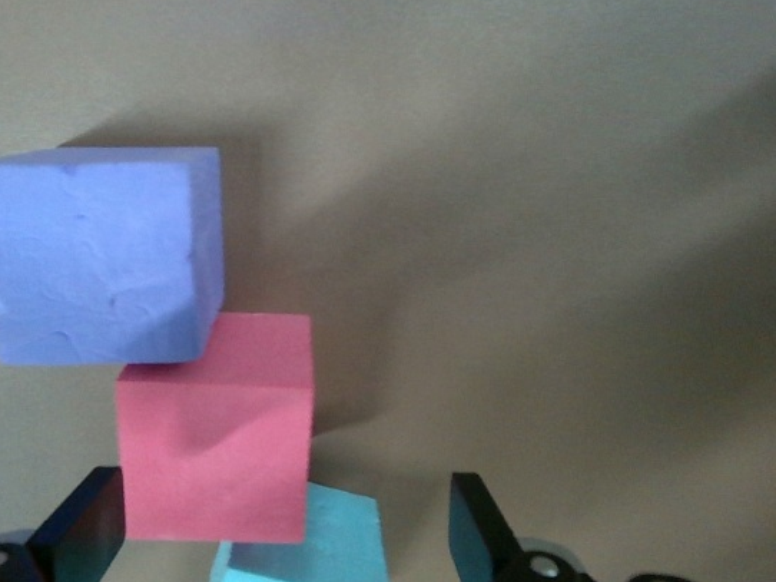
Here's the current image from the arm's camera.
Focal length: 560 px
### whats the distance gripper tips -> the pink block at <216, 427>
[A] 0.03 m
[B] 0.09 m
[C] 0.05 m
A

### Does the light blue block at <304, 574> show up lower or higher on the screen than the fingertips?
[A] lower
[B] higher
A

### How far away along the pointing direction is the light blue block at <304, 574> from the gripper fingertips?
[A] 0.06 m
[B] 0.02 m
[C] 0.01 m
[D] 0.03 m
D

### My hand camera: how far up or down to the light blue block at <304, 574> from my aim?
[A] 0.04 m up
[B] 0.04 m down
B

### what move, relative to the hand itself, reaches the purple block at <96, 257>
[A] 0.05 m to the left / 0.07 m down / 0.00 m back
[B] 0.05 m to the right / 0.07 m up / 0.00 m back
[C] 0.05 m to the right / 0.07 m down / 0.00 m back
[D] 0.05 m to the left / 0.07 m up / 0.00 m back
D

